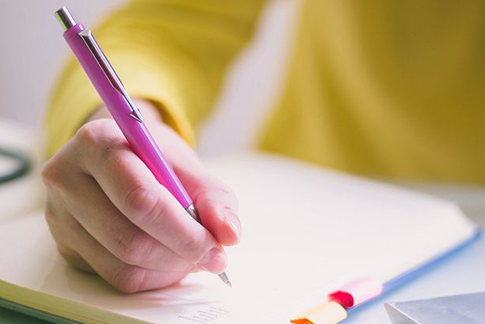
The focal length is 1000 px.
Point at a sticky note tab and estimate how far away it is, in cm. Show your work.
Pixel: (357, 291)
Edges: (330, 299), (381, 283)
Span in pixels = √((381 − 330)² + (299 − 283)²) = 53 px
True span ≈ 2.2 cm
Distance from the camera = focal length × true span / span in pixels = 1000 × 2.2 / 53 = 41.5 cm
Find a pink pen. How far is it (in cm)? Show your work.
Pixel: (125, 109)
Edges: (59, 9), (230, 283)
Span in pixels = √((230 − 59)² + (283 − 9)²) = 323 px
True span ≈ 13.0 cm
Distance from the camera = focal length × true span / span in pixels = 1000 × 13.0 / 323 = 40.2 cm
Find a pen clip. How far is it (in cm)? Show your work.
Pixel: (108, 71)
Edges: (83, 31), (142, 121)
Span in pixels = √((142 − 83)² + (121 − 31)²) = 108 px
True span ≈ 4.4 cm
Distance from the camera = focal length × true span / span in pixels = 1000 × 4.4 / 108 = 40.7 cm
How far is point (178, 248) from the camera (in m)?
0.390
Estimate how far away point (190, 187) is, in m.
0.418
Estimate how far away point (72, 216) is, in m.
0.422
